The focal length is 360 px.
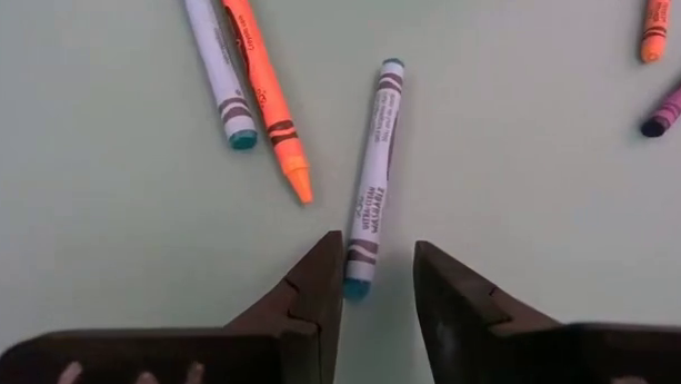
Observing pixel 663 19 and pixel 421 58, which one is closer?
pixel 421 58

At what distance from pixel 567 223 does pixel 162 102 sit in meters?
0.142

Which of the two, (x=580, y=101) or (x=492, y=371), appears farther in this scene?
(x=580, y=101)

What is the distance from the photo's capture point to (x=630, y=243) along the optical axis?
130mm

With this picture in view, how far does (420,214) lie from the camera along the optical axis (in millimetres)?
117

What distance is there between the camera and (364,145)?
120 mm

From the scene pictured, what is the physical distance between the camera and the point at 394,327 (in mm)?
105

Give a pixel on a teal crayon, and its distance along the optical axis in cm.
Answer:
[374, 160], 11.7 cm

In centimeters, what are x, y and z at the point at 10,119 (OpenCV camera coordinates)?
(-9.2, -2.0, 10.1)

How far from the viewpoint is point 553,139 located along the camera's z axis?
0.138 metres

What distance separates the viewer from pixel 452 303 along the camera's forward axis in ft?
0.255

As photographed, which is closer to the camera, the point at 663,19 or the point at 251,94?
the point at 251,94

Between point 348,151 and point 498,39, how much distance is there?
0.085 meters

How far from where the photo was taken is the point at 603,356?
4.0 cm

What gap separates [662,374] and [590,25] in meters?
0.176

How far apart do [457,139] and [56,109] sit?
0.126 meters

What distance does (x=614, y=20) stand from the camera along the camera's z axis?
0.166 metres

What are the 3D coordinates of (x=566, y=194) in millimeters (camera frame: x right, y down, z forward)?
(83, 1, 131)
